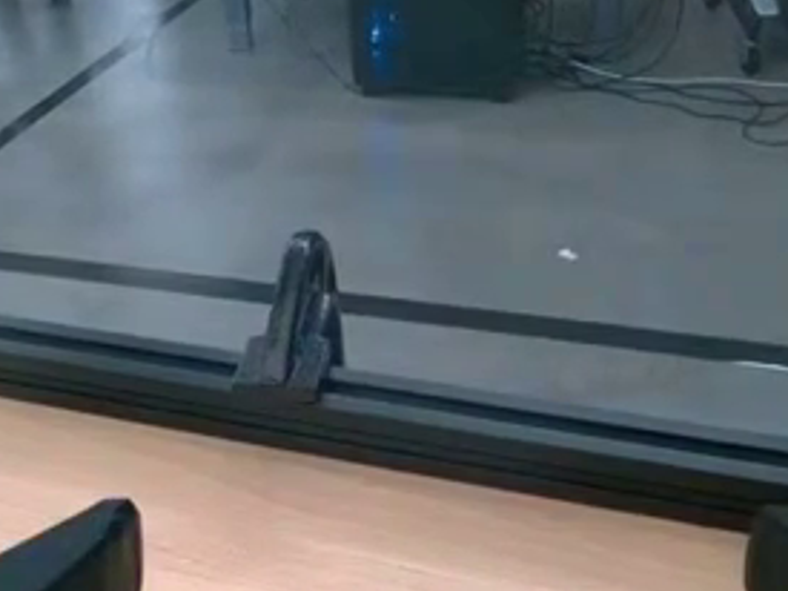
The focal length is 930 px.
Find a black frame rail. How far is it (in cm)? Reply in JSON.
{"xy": [594, 454], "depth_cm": 26.0}
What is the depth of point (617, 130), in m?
2.23
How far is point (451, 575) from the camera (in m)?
0.24
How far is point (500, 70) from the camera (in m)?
2.48
